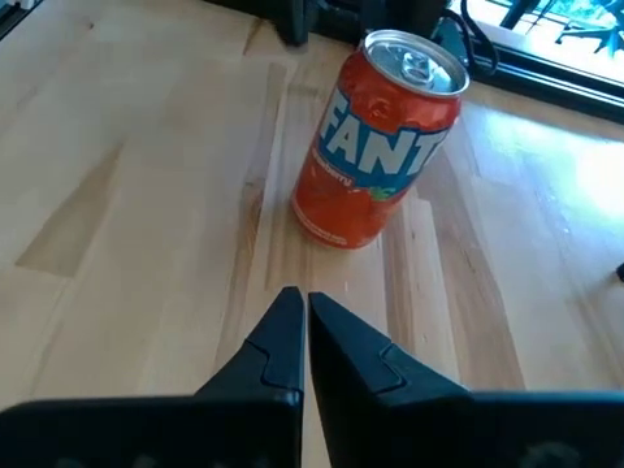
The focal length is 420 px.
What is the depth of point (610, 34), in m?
2.909
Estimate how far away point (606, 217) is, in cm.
38.1
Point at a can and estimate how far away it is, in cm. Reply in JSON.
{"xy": [391, 112], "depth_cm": 20.7}
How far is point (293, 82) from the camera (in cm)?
39.2
